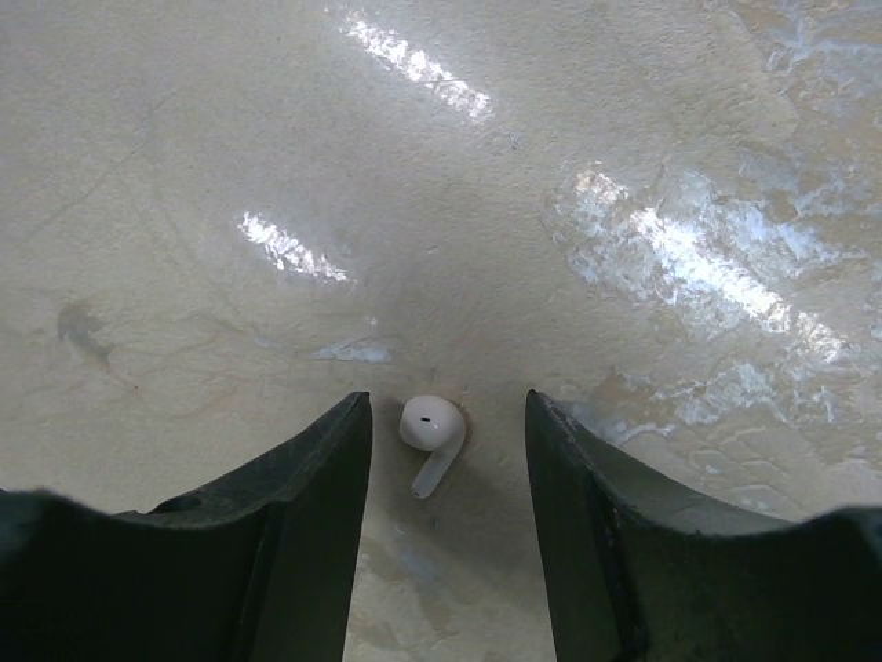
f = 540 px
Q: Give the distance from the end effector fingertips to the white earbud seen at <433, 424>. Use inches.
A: 0.3 in
